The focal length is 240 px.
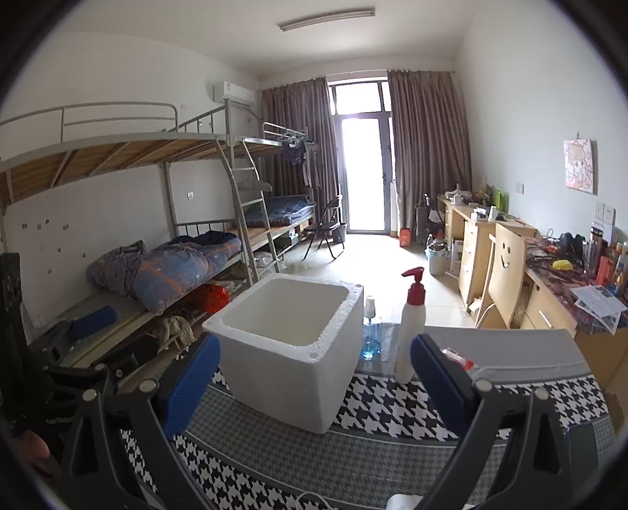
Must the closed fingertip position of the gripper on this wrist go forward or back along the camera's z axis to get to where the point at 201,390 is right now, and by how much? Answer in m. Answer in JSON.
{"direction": "back", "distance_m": 0.046}

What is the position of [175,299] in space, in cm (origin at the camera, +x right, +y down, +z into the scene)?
(-84.0, 19.5, 127.1)

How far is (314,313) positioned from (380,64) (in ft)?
13.411

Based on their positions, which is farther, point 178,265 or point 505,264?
point 178,265

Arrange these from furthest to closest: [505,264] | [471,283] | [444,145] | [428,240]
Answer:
[444,145], [428,240], [471,283], [505,264]

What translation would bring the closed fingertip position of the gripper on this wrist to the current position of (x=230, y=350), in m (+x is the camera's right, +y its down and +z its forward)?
(-0.105, 0.067, 0.145)

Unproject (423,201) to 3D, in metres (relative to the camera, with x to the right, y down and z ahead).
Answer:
(1.515, -0.913, 3.018)

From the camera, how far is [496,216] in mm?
1418

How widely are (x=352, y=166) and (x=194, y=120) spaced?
257.7 centimetres

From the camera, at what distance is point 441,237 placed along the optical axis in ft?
8.798

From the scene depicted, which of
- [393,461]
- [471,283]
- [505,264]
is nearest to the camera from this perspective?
[393,461]

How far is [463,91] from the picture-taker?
91.41 inches

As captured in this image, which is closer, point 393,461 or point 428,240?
point 393,461

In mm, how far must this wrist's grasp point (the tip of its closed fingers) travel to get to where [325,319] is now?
262

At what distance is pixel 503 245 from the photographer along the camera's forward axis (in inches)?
36.14

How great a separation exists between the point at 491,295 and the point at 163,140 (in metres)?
2.268

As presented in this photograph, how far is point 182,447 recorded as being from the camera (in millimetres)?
247

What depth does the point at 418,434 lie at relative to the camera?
0.258 metres

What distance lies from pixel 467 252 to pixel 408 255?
1.270 m

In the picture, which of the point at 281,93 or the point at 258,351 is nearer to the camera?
the point at 258,351

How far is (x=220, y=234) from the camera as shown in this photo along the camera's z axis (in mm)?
1971

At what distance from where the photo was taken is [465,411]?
0.057m

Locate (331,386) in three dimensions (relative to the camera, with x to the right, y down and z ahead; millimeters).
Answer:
(20, 142, 261)

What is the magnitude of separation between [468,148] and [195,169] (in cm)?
383.4

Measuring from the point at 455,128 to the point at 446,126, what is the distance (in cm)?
15.1

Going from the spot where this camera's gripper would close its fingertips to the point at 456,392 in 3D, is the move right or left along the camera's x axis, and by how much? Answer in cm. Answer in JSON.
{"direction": "right", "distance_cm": 4.8}

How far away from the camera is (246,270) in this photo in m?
2.232
